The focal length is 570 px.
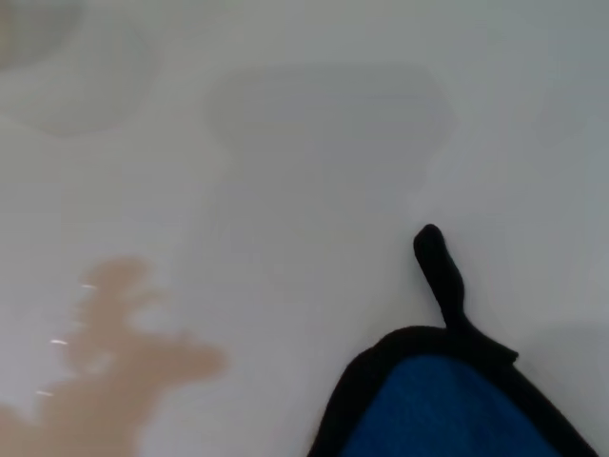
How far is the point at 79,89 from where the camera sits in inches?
10.72

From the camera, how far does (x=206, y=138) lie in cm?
26.0

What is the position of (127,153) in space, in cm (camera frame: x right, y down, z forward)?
(-8.2, -3.4, 25.9)

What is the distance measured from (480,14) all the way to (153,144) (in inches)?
6.43

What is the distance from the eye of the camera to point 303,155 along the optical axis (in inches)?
9.87

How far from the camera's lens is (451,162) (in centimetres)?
24.8

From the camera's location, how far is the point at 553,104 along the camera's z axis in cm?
25.8

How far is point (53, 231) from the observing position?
24.6 centimetres

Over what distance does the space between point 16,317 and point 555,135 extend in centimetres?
23.6

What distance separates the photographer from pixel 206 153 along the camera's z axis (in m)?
0.257

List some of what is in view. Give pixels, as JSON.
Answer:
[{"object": "stain", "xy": [115, 372]}]

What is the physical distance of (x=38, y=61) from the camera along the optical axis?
0.279 metres

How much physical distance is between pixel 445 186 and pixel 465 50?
0.070m

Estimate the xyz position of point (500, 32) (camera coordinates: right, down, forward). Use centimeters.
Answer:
(8.8, -9.2, 27.1)

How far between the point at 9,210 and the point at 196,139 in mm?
85
